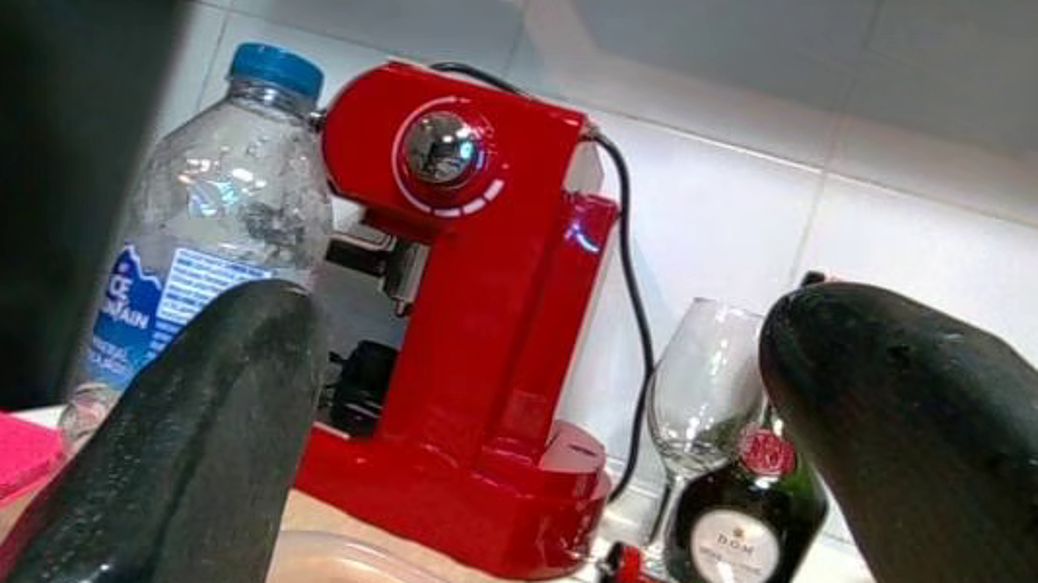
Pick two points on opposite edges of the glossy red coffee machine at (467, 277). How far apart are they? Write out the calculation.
Physical size ≈ 28.8 cm
Edge pixels: (449, 555), (481, 84)
Apparent size = √((481 − 449)² + (555 − 84)²) = 472 px
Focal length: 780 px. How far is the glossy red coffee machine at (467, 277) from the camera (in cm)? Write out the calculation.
Depth = focal length × physical size ÷ apparent size = 780 × 28.8 ÷ 472 = 47.6 cm
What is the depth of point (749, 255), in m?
0.656
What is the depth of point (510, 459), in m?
0.473
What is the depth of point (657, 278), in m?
0.670
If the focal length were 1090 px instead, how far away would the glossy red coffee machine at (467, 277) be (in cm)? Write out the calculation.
Depth = focal length × physical size ÷ apparent size = 1090 × 28.8 ÷ 472 = 66.5 cm
